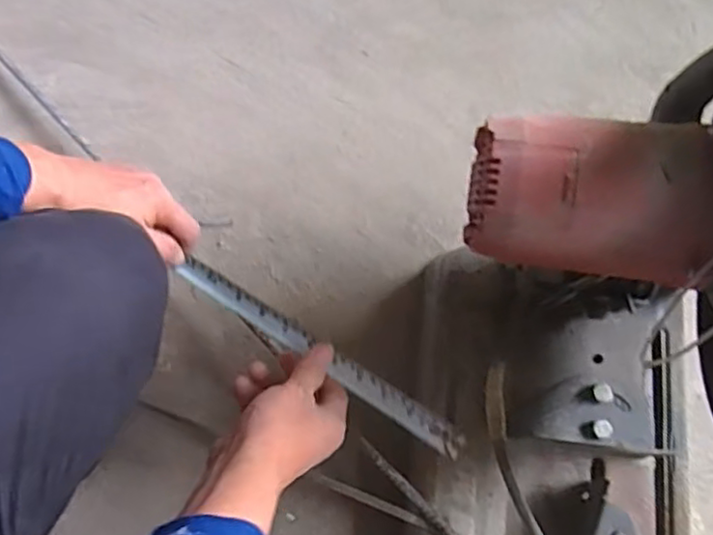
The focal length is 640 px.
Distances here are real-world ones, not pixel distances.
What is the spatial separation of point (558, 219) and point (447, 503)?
340 millimetres

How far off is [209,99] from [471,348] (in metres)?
0.45

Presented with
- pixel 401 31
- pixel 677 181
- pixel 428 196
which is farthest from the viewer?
pixel 401 31

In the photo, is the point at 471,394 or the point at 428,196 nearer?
the point at 471,394

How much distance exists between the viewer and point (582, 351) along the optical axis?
2.121 feet

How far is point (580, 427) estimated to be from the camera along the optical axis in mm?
625

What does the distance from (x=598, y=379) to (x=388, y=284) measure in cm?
24.6

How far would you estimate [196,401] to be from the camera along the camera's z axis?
691mm

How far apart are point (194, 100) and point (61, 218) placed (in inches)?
16.57

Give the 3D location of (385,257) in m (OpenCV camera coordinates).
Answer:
(0.033, -0.012, 0.753)

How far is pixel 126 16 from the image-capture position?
33.66 inches

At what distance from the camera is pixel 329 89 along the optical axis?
0.83 meters

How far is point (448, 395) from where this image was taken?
2.149 feet

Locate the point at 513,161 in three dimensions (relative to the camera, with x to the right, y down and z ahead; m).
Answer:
(0.093, -0.063, 0.382)

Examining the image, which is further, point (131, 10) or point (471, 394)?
point (131, 10)

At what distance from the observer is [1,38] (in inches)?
32.84

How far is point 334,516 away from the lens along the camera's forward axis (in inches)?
25.95

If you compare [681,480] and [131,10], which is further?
[131,10]

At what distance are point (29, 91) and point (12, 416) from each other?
557mm

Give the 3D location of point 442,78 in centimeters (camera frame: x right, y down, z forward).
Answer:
(11.1, -24.4, 83.4)

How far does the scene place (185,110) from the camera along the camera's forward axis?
0.80 meters

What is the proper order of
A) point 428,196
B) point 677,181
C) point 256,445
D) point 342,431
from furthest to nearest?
point 428,196 → point 342,431 → point 256,445 → point 677,181

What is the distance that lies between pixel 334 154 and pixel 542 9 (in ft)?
1.16
